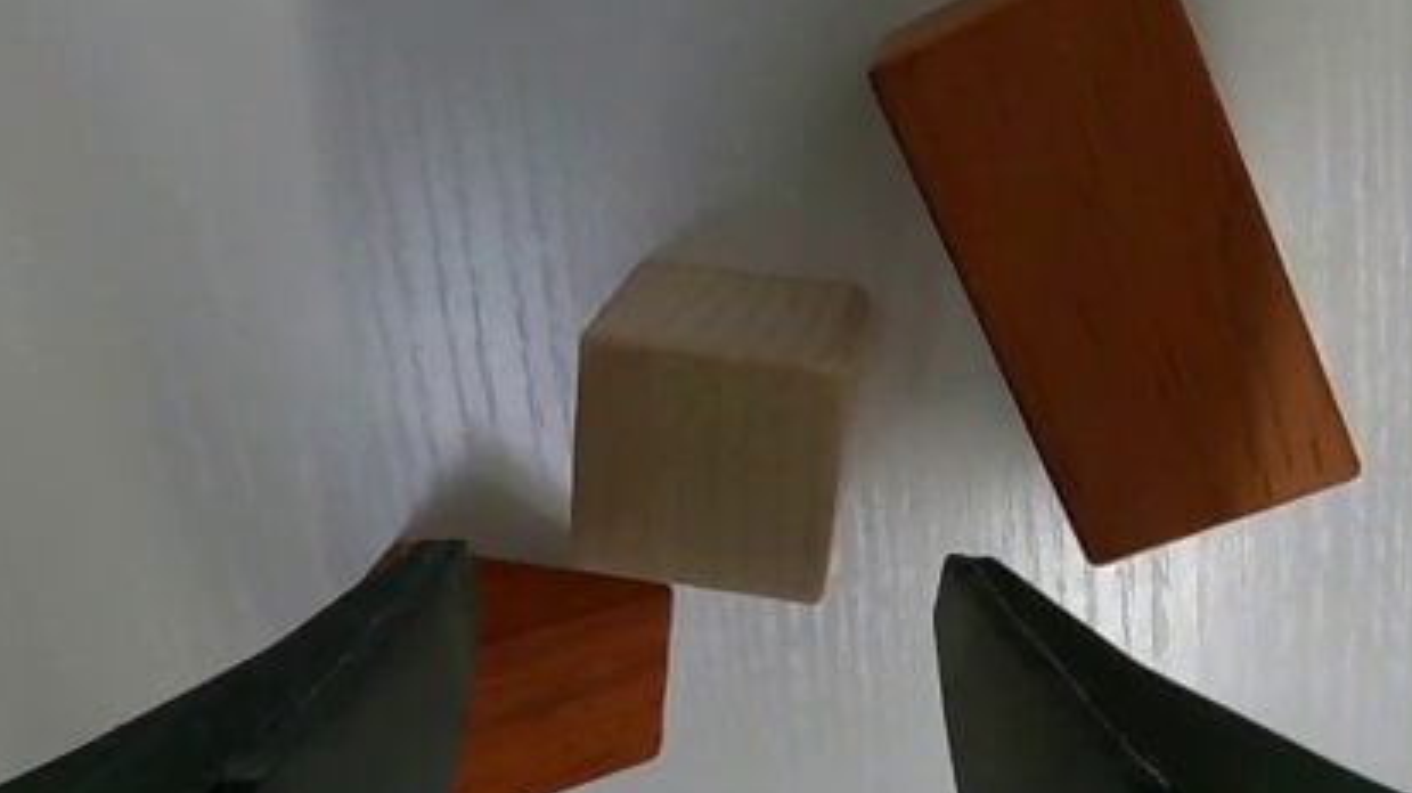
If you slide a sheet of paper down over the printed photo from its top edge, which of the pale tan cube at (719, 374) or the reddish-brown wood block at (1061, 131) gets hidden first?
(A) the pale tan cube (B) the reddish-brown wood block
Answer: (B) the reddish-brown wood block
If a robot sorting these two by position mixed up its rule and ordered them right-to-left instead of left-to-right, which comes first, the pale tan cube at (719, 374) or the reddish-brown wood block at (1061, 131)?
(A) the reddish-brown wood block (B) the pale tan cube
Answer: (A) the reddish-brown wood block
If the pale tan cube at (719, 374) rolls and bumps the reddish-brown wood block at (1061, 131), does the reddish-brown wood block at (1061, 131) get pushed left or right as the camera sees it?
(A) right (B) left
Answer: (A) right
